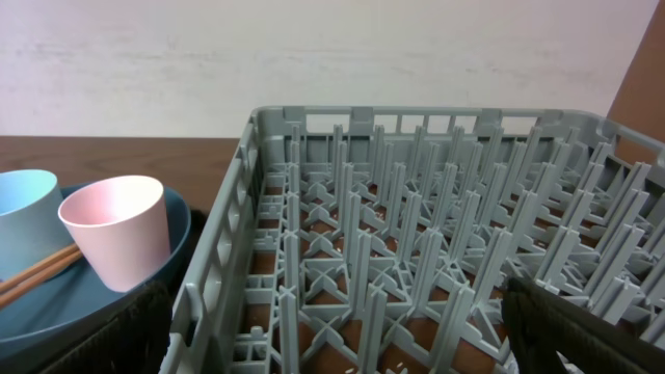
What's the remaining forward stroke to the blue plate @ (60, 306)?
=> 14.1 centimeters
Tell me the along-axis distance from the gripper's tips to the light blue cup.
=> 15.7 centimeters
How far do I need to slide sideways to line up with the light blue cup?
=> 24.2 centimeters to the left
Camera view: the blue plate left or right of the gripper?
=> left
